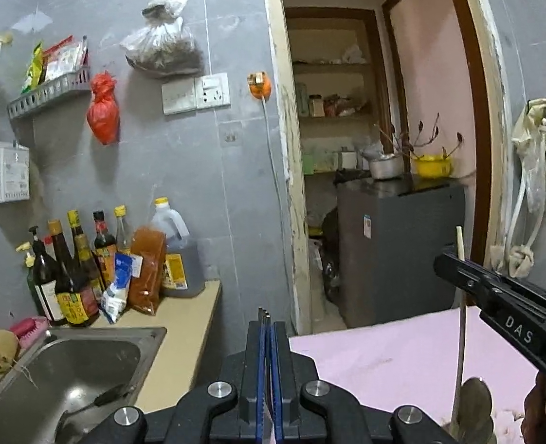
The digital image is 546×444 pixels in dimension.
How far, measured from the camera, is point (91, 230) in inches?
30.09

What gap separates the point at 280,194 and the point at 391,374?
1.691 feet

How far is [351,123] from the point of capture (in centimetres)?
203.9

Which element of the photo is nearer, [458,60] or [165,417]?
[165,417]

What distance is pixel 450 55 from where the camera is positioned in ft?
3.62

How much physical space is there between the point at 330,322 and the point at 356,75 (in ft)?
5.72

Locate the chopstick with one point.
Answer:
[462,326]

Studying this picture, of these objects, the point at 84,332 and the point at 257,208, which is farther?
the point at 257,208

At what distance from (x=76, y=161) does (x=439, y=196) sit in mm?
1379

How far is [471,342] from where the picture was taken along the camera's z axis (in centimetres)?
43.5

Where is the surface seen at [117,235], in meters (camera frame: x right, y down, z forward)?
(-0.438, 0.030, 0.762)

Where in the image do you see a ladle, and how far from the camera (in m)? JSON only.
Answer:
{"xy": [90, 405], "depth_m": 0.404}

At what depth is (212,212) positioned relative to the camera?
77.5cm

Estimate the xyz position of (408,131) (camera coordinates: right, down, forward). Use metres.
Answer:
(0.877, -0.609, 1.758)

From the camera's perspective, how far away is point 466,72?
1.02 meters

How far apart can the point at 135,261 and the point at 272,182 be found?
0.40 metres

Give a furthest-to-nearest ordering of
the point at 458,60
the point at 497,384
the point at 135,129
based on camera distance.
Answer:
the point at 458,60
the point at 135,129
the point at 497,384

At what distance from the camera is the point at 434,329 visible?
49.2cm

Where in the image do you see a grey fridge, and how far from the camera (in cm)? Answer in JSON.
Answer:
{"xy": [400, 244], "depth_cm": 121.2}

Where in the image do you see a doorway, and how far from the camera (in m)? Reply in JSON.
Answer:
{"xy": [381, 131], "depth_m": 1.927}

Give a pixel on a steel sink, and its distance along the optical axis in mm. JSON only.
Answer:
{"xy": [74, 375], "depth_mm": 545}

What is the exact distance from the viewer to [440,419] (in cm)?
29.7

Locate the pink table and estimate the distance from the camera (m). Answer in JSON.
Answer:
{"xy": [391, 352], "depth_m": 0.451}
